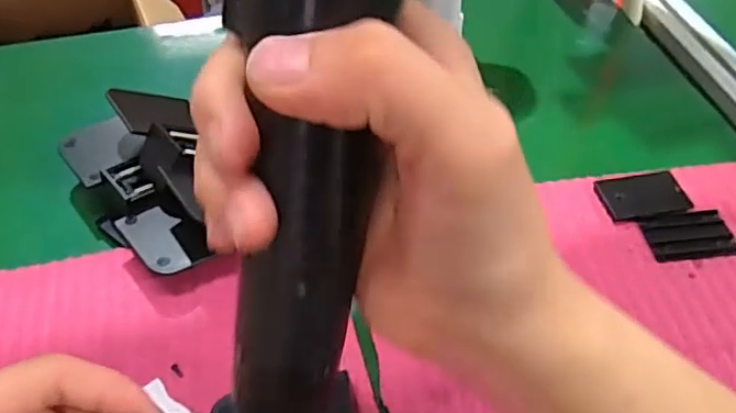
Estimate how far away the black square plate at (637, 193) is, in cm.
44.5
